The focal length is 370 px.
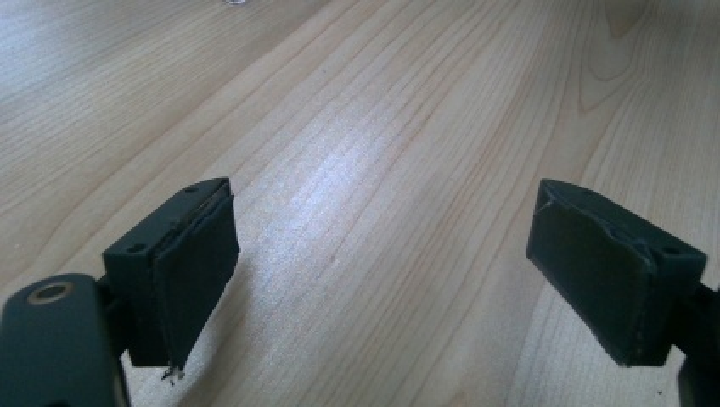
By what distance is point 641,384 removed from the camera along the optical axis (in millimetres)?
117

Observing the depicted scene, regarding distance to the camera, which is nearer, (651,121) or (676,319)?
(676,319)

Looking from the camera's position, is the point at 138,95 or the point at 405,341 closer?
the point at 405,341

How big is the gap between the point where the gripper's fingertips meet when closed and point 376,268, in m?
0.02

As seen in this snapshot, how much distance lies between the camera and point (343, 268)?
0.393ft

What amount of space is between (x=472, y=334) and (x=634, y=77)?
0.17m

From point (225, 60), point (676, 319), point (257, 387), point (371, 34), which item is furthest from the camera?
point (371, 34)

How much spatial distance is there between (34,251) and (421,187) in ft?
0.41

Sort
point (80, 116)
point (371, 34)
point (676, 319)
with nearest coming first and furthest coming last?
1. point (676, 319)
2. point (80, 116)
3. point (371, 34)

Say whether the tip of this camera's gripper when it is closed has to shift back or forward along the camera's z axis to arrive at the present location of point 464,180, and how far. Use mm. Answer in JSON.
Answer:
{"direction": "forward", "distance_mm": 32}

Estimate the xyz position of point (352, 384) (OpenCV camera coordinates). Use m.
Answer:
(-0.002, 0.051, 0.104)

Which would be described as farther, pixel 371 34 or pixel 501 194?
pixel 371 34

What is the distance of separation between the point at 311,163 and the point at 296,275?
0.04 metres

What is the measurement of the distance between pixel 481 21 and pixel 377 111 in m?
0.09

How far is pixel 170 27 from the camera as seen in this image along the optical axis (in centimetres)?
15.7

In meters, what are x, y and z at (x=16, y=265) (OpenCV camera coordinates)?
(-0.099, 0.018, 0.105)

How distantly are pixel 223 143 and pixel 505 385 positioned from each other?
124 mm

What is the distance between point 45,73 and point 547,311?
20.0 centimetres

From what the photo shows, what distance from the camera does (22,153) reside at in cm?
12.1

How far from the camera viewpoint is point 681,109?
185 mm

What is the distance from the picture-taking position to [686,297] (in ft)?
0.21

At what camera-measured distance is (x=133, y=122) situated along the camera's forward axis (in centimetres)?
13.3

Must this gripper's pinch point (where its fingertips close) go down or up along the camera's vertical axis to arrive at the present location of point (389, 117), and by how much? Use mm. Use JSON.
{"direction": "up", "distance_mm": 37}

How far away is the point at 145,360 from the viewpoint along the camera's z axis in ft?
0.22

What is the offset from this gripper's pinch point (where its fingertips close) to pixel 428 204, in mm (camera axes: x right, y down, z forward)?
(15, -2, 24)

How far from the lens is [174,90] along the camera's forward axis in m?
0.14

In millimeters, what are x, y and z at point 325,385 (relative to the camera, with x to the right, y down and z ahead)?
(-10, 51, 103)
